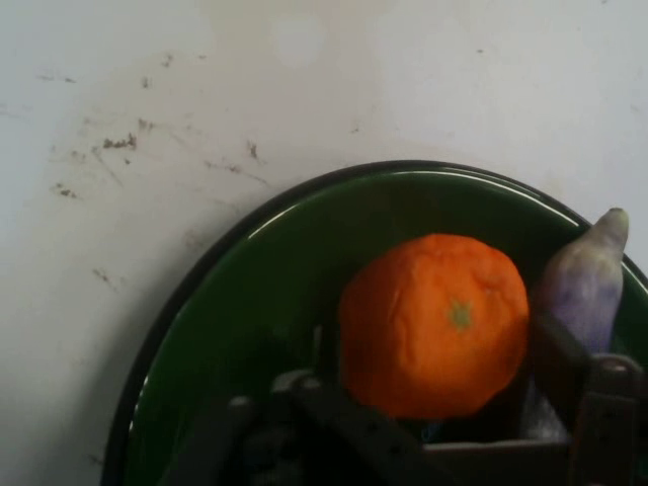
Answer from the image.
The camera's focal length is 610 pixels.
Query: Does the gap between the lens and the green plate @ (253, 303) exceed 290 mm? Answer yes or no.
Result: No.
Query: In terms of distance to the camera, which is greater: the spot at pixel (509, 45) or the spot at pixel (67, 175)? Answer in a sentence.
Result: The spot at pixel (509, 45), it's more distant.
Query: Which one's nearer, the spot at pixel (544, 256) or the orange @ (436, 303)? Tell me briefly.
Result: The orange @ (436, 303), by the look of it.
Query: how far past the spot at pixel (481, 196) is the spot at pixel (454, 92), depth-wise
Answer in a sentence.
Result: The spot at pixel (454, 92) is 47 mm farther back.
Query: Could you estimate how far the spot at pixel (596, 248) is from the camera? Answer in a sentence.
Result: The spot at pixel (596, 248) sits about 229 mm away.
Query: Give me the depth of the spot at pixel (246, 107). Answer in a sentence.
Result: Its depth is about 246 mm.
Query: Please determine how far apart the orange @ (436, 303) and the green plate @ (253, 303) are. Tell me briefly.
Result: Roughly 62 mm.
